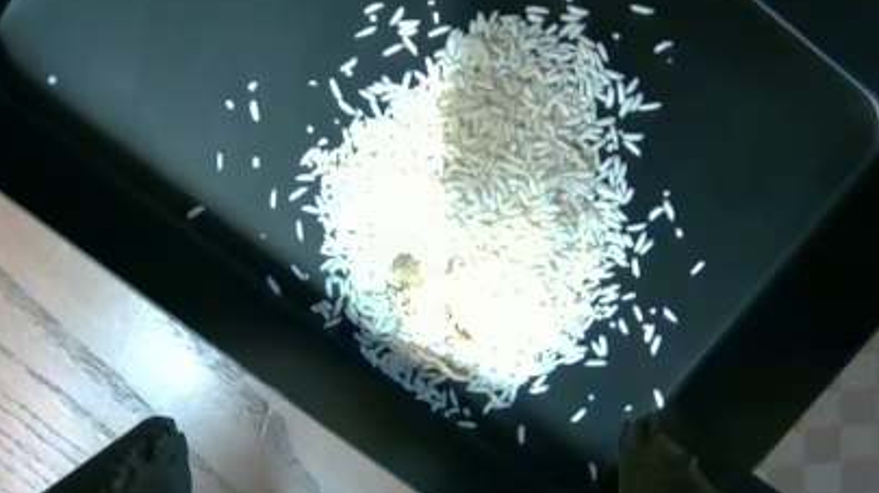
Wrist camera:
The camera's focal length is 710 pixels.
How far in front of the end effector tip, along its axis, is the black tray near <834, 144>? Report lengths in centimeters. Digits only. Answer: 13.8
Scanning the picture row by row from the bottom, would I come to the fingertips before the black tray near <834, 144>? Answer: yes
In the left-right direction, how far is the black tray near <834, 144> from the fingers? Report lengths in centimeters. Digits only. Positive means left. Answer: -13.9
